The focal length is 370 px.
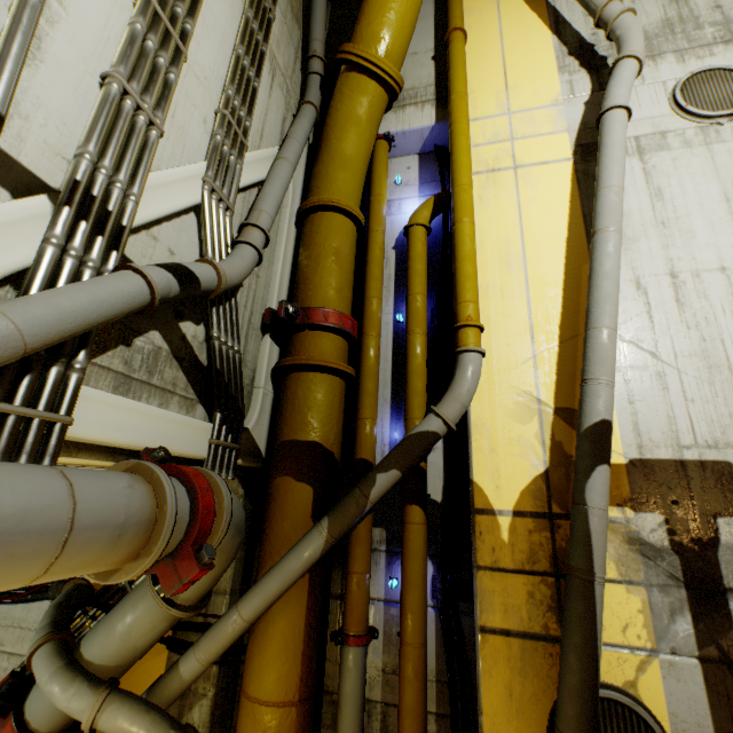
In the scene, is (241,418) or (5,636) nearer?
(241,418)

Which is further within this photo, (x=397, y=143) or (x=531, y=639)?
(x=397, y=143)

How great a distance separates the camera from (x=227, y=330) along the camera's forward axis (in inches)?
136

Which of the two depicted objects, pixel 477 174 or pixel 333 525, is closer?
pixel 333 525

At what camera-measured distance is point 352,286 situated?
15.6 ft

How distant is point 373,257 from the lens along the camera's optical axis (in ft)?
15.4

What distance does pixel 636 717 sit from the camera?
2.68 m

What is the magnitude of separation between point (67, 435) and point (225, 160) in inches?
108

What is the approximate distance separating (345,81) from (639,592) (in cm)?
642

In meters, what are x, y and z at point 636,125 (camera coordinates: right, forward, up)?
(3.22, 4.38, 2.88)

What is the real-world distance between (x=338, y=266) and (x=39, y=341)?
10.8 ft

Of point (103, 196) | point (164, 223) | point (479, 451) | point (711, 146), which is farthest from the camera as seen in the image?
point (711, 146)

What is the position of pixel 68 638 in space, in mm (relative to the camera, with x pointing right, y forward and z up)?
(-2638, 3240, -2405)

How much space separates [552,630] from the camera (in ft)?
9.86

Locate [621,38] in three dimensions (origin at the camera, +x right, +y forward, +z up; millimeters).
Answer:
(2893, 4160, 3725)

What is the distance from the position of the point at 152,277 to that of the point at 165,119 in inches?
55.8

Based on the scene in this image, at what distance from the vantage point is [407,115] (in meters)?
5.33

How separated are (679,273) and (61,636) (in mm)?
6707

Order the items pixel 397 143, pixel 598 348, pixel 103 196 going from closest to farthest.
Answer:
pixel 103 196, pixel 598 348, pixel 397 143

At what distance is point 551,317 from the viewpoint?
3855 millimetres

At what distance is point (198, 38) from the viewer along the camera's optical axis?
3363mm

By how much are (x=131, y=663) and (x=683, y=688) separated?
4424mm

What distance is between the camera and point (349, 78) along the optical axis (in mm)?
4828
